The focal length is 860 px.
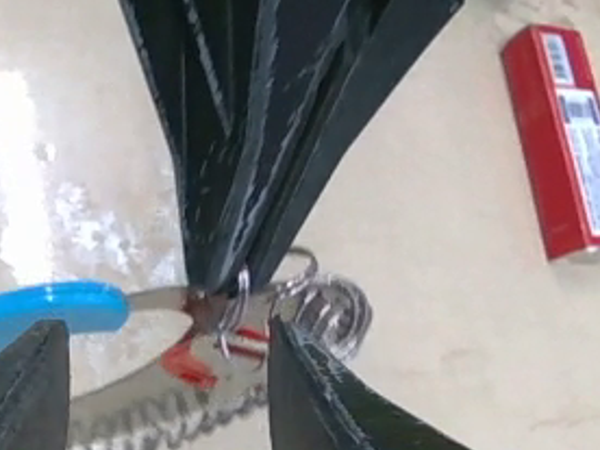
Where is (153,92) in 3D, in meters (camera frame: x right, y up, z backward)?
(-0.032, 0.029, -0.184)

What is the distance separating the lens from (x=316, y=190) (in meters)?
0.173

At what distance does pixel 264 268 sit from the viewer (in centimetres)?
18.1

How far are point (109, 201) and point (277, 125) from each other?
0.418 metres

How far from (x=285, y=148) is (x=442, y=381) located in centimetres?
48.0

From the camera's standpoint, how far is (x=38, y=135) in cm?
55.1

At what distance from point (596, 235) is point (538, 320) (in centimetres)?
7.5

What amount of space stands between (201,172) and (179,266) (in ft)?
1.271

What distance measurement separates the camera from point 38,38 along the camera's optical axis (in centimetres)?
57.4

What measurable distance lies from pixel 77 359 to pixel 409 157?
29.9 cm

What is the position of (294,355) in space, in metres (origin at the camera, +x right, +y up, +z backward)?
(-0.001, -0.019, -0.126)

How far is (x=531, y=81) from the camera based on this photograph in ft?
2.327

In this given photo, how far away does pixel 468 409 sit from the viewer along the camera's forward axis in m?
0.616

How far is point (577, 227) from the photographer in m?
0.664

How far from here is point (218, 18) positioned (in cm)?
16.7

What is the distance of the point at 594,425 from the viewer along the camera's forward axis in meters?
0.656

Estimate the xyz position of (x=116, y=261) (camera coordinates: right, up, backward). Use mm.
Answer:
(-119, -24, -545)
